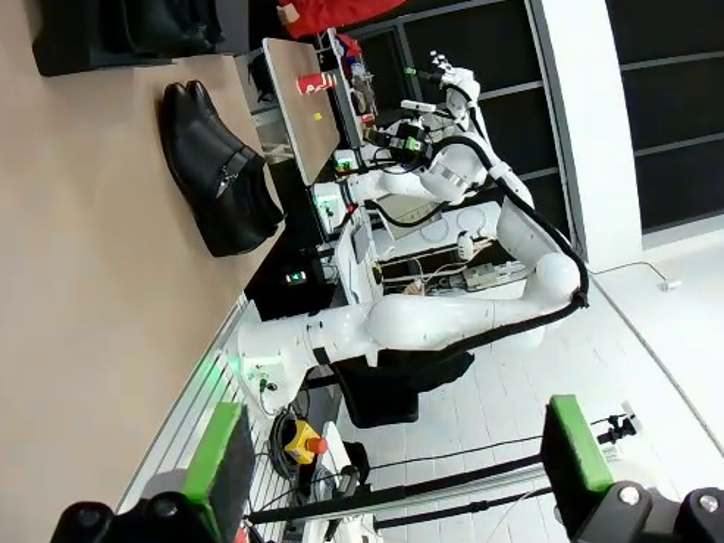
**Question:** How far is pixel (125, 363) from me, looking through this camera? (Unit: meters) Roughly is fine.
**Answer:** It's about 0.51 m away.

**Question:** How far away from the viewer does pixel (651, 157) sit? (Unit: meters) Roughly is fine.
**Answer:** About 4.23 m from the camera.

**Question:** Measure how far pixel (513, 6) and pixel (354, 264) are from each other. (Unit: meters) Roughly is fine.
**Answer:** About 3.02 m apart.

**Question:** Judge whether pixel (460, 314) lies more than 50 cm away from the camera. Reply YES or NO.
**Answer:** YES.

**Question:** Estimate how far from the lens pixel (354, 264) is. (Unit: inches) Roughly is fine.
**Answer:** Estimated at 102 in.

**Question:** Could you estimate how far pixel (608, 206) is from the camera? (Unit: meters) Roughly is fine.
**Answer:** About 4.44 m from the camera.

